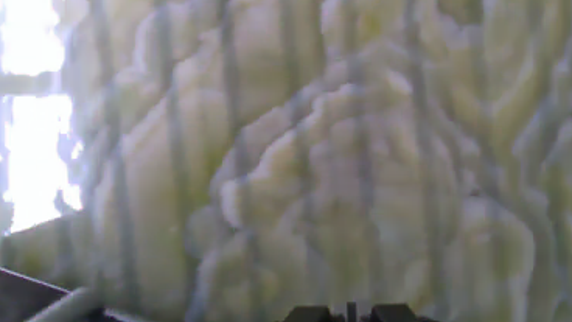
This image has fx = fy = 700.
- In this image, is the spot at pixel <207, 105> over 1000 mm away from the camera?
- Nope.
- What depth does the camera see the spot at pixel <210, 129> at, in millimetres?
- Approximately 470 mm.
- what is distance between the spot at pixel <210, 129> and the spot at pixel <512, 297>
Report lengths in millimetres.
- Approximately 227 mm.
- How far does the spot at pixel <533, 154> lie from the point of view of this shot, in millimetres?
- Approximately 441 mm.
- The spot at pixel <316, 120> — depth, in millimetres?
- Approximately 459 mm.
- Looking at this photo, what's the depth of the spot at pixel <350, 75>, in millimetres?
- Approximately 452 mm.
